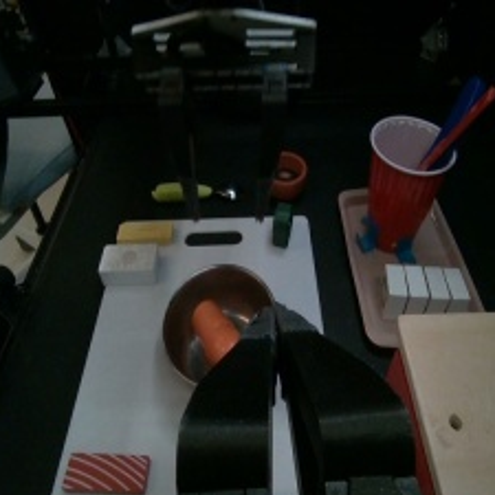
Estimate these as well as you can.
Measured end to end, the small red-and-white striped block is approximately 7.3 cm.
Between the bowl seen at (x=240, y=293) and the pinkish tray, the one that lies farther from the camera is the pinkish tray.
